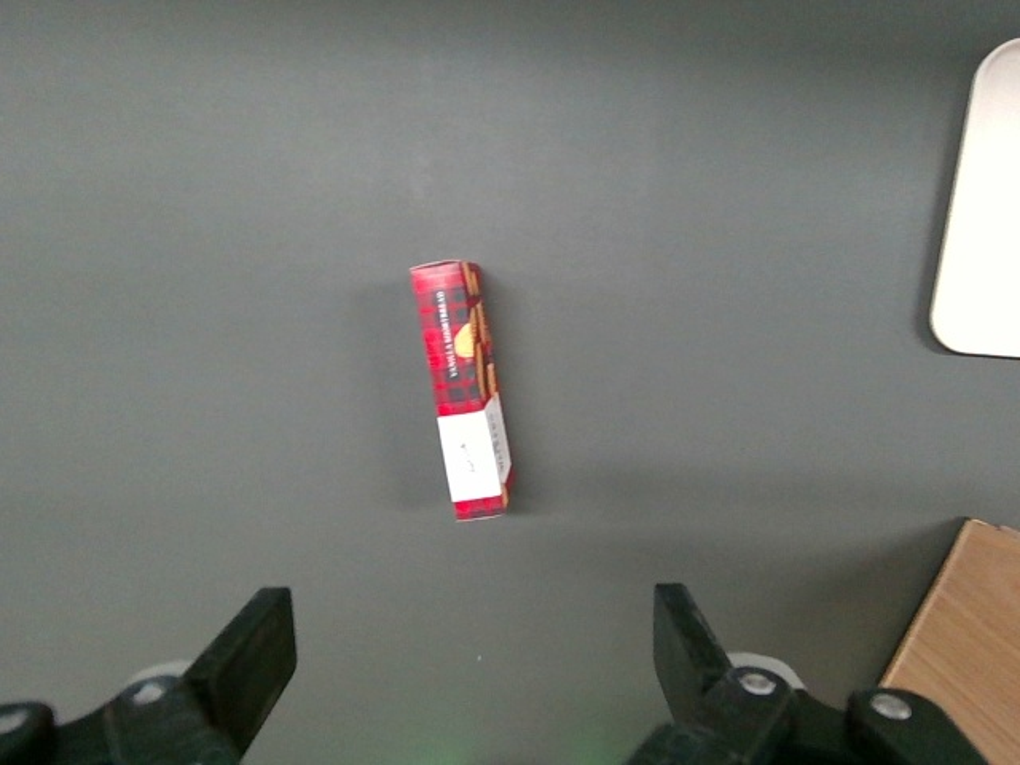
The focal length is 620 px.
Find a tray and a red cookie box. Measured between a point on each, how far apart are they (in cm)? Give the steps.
Tray: at (980, 207), depth ~ 54.7 cm
Red cookie box: at (464, 391), depth ~ 50.3 cm
Gap in the image plane ~ 48.4 cm
Depth gap = 54.7 - 50.3 = 4.4 cm
Distance = sqrt(gap in the image plane**2 + depth gap**2) = sqrt(48.4**2 + 4.4**2) = 48.6 cm
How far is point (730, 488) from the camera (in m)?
0.604
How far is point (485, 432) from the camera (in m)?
0.510
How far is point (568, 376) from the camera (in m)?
0.596
